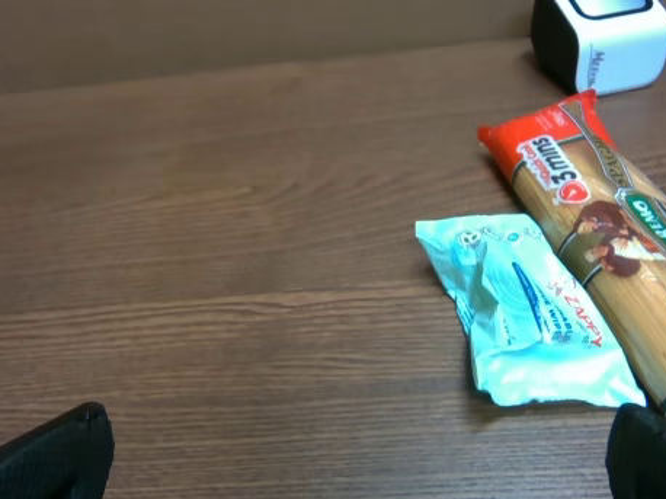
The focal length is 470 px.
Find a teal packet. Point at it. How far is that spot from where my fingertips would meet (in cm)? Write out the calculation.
Where the fingertips would meet: pixel (346, 430), depth ≈ 9.5 cm
Teal packet: pixel (547, 354), depth ≈ 23.4 cm
Forward = object depth − fingertip depth = 23.4 − 9.5 = 13.9 cm
Right of the fingertips ≈ 9.9 cm
Down from the fingertips ≈ 1.1 cm
Total distance = √(forward² + right² + down²) = √(13.9² + 9.9² + 1.1²) = 17.1 cm
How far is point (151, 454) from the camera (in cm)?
24.2
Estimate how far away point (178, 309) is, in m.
0.310
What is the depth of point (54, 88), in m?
0.648
